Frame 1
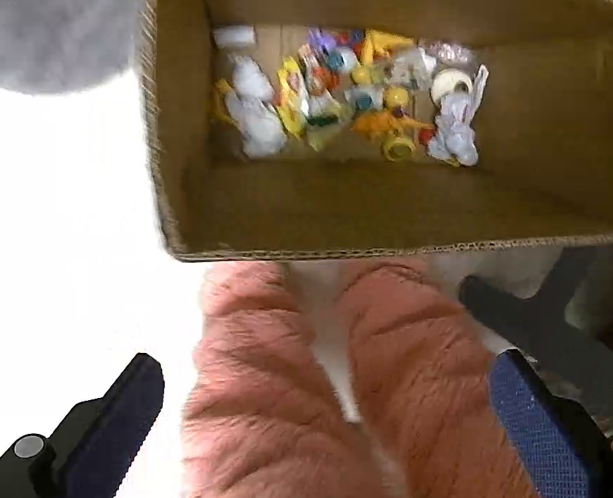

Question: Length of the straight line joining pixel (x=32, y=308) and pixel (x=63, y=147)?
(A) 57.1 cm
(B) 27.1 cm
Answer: (B) 27.1 cm

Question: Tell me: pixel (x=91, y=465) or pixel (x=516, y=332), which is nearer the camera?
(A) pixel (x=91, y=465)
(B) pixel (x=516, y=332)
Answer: (A) pixel (x=91, y=465)

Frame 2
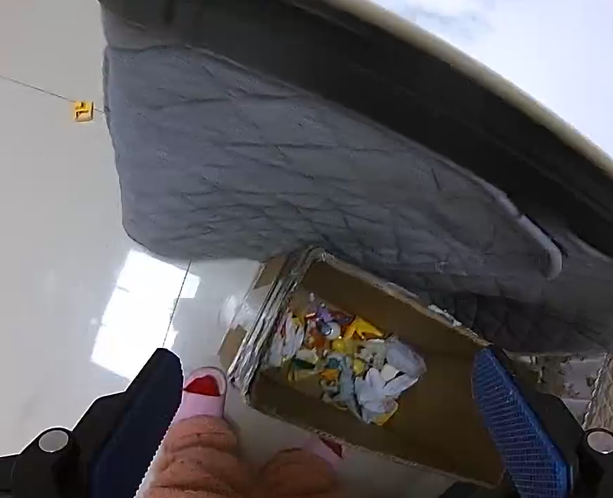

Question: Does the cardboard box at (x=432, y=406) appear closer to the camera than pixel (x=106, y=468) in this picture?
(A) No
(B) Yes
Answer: (A) No

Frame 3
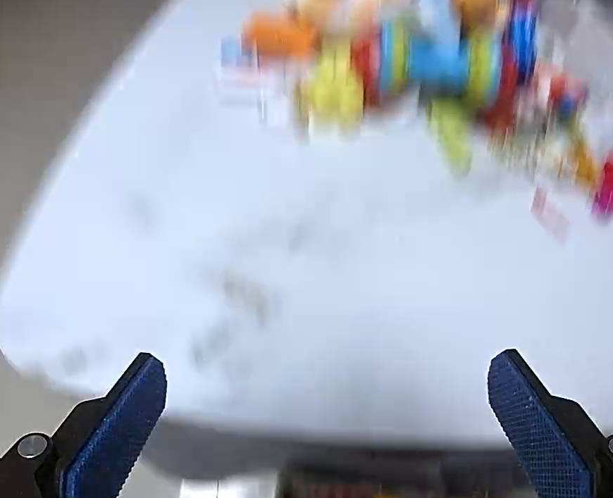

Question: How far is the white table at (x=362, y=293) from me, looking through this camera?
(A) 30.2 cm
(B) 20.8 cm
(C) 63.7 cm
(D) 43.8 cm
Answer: (A) 30.2 cm

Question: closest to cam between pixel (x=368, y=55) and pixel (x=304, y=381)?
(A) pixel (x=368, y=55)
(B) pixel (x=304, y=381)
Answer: (B) pixel (x=304, y=381)

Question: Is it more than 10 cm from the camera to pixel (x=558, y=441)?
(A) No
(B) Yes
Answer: (A) No

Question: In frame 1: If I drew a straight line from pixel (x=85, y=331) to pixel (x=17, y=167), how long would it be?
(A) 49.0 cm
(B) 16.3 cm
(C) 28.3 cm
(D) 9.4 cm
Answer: (C) 28.3 cm

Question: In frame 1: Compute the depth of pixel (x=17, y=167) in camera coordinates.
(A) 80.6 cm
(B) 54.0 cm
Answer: (B) 54.0 cm

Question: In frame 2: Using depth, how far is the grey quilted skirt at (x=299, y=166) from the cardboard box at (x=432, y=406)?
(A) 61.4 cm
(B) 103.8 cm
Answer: (A) 61.4 cm

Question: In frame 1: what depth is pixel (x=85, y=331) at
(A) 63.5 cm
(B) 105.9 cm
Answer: (A) 63.5 cm

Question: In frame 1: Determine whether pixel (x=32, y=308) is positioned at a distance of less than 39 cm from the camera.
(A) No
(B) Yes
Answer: (A) No

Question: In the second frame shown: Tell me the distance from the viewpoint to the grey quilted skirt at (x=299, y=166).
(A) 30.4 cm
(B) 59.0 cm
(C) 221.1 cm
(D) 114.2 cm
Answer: (A) 30.4 cm

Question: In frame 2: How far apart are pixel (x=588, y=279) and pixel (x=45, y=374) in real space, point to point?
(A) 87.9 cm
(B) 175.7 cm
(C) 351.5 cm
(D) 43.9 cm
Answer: (A) 87.9 cm

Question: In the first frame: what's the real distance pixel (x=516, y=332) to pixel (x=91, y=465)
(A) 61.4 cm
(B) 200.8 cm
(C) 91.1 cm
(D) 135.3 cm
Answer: (A) 61.4 cm

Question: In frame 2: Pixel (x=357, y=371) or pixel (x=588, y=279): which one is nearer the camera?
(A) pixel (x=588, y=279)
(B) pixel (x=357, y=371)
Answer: (A) pixel (x=588, y=279)

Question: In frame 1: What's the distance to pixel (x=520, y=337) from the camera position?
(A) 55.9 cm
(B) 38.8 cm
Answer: (A) 55.9 cm

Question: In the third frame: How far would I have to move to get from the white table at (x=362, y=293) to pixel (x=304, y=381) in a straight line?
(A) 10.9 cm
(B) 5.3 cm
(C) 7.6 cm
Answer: (C) 7.6 cm

